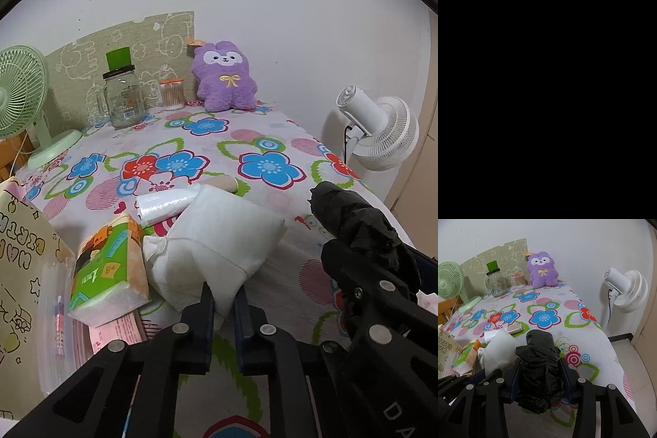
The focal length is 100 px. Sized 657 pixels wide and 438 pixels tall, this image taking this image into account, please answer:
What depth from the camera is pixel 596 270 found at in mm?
538

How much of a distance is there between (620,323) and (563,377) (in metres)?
1.047

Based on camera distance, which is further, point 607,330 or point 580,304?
point 607,330

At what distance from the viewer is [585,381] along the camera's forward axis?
72 millimetres

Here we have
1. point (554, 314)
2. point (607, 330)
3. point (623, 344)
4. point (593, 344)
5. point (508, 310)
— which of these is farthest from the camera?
point (623, 344)

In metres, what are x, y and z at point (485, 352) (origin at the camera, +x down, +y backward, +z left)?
(0.040, -0.147, 0.103)

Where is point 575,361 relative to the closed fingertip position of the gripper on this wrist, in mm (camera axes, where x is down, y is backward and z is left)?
(9, -33, -53)

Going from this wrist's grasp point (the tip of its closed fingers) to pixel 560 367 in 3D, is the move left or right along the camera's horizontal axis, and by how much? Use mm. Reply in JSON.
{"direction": "right", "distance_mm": 20}

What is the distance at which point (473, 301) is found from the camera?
45.9 centimetres

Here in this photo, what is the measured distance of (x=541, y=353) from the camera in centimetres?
9.8

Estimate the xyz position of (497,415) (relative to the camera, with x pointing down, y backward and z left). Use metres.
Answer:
(0.048, -0.037, 0.027)

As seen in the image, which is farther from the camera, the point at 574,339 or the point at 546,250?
the point at 546,250

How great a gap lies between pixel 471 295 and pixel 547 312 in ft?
2.033

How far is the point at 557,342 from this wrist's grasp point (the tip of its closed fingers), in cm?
7.6

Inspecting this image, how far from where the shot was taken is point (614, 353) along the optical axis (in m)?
0.158

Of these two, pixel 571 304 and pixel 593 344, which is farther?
pixel 571 304

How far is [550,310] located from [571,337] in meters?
0.115

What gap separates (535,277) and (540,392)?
457mm

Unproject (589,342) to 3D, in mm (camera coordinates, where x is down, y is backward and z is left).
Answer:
(26, -186, -80)

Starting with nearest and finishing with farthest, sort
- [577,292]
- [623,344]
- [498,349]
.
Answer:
[498,349]
[577,292]
[623,344]

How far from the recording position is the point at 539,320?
0.258 meters

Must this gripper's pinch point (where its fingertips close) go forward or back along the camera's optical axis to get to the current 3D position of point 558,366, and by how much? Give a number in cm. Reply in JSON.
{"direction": "back", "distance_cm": 2.8}

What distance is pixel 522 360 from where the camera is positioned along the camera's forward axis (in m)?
0.095

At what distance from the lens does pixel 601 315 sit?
0.766 metres

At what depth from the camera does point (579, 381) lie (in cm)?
7.1

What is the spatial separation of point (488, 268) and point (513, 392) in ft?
1.700
